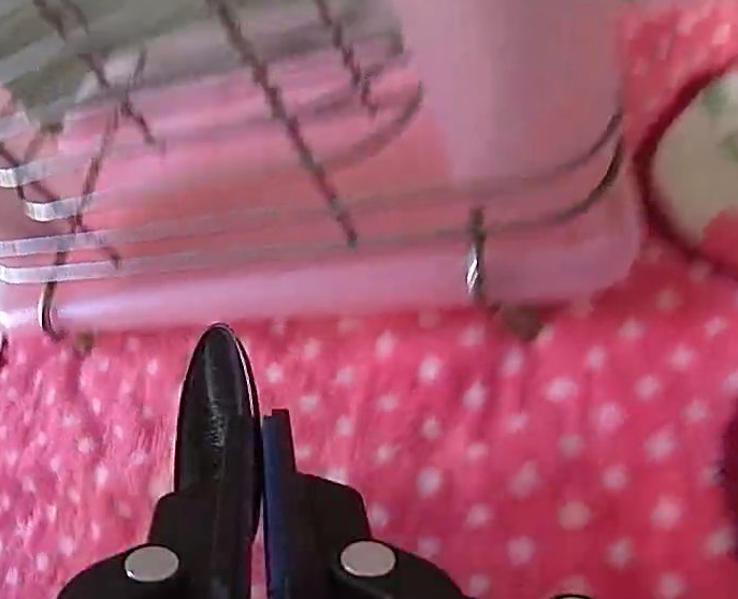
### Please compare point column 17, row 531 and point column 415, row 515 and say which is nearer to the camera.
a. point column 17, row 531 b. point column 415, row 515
b

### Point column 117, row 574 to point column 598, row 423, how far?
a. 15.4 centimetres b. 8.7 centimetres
a

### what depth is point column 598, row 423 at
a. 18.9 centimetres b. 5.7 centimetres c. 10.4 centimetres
a

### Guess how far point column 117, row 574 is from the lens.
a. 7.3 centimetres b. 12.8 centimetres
a

